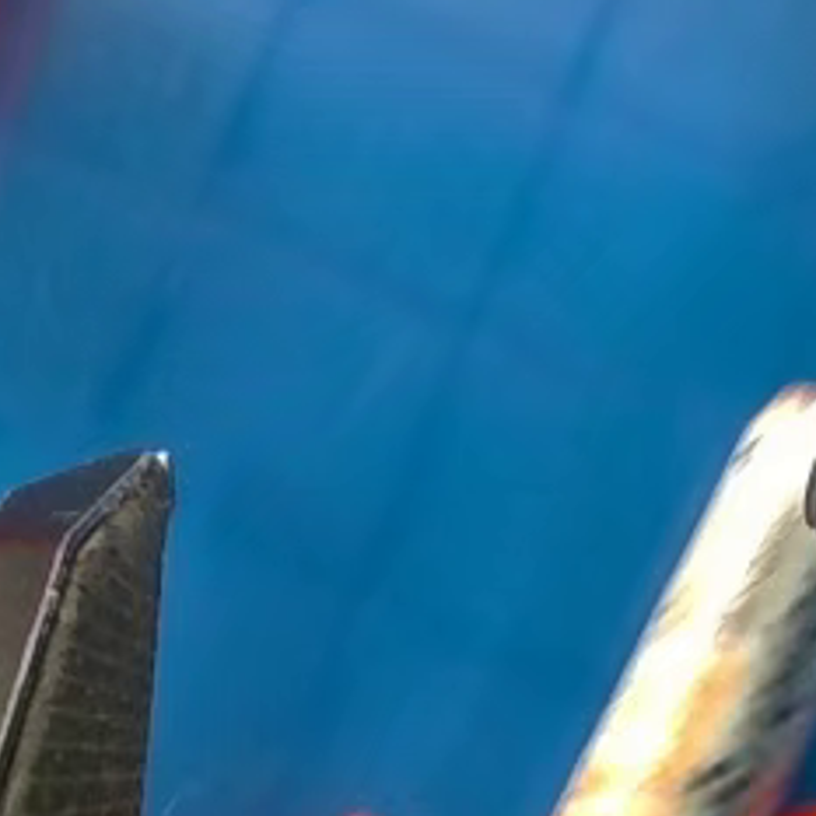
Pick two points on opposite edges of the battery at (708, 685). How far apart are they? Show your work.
Physical size ≈ 1.7 cm
Opposite edges: (635, 649), (807, 735)
Size in the image = √((807 - 635)² + (735 - 649)²) = 192 px
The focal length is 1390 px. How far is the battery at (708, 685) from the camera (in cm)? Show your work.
Distance from the camera = focal length · physical size / size in the image = 1390 · 1.7 / 192 = 12.3 cm
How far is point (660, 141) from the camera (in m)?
0.148
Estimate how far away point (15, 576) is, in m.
0.076
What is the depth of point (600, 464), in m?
0.138
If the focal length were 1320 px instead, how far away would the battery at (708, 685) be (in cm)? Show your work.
Distance from the camera = focal length · physical size / size in the image = 1320 · 1.7 / 192 = 11.7 cm
